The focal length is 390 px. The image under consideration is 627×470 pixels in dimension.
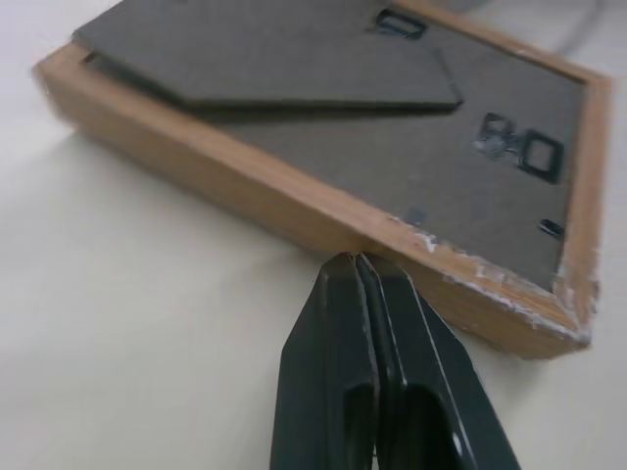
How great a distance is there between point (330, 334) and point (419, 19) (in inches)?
6.01

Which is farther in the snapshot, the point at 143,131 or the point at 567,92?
the point at 567,92

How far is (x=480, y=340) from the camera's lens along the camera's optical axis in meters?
0.11

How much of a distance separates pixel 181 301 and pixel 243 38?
85 mm

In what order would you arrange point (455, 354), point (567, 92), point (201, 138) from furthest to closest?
point (567, 92) > point (201, 138) > point (455, 354)

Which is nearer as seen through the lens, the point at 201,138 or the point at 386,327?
the point at 386,327

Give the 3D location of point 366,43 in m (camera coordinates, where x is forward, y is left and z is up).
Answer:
(0.142, -0.020, 0.072)

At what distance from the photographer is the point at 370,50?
0.459 feet

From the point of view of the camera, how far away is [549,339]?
0.311 feet

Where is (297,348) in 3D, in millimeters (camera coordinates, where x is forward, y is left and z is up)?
(66, 3, -19)

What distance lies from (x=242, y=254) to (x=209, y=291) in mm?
15

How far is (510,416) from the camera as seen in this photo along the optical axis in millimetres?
102

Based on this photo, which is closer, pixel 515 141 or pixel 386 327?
pixel 386 327

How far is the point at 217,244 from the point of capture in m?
0.12

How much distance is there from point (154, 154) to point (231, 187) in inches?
1.08

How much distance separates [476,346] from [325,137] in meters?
0.07

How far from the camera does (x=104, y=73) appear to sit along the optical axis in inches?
4.44

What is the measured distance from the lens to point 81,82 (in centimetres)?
11.0

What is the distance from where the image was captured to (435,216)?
0.341 ft

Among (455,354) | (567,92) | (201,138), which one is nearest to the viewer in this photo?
(455,354)

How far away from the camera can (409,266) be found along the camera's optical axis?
0.10m

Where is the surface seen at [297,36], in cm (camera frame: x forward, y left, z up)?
(13.2, 0.6, 6.9)

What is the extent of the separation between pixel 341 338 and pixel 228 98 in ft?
0.25
